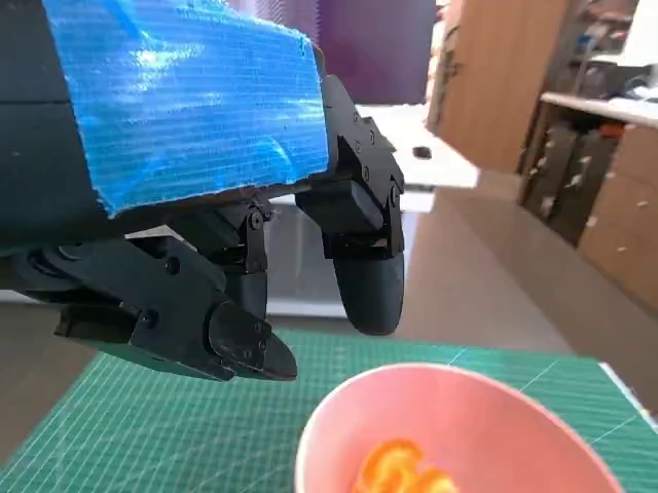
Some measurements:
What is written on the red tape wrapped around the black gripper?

The tape on the gripper is blue rather than red, and no writing is visible on it.

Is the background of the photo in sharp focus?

No, the background appears blurry, whereas the gripper is comparatively sharp.

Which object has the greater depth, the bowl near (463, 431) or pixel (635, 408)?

pixel (635, 408)

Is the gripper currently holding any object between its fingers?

No, the gripper's fingers are empty.

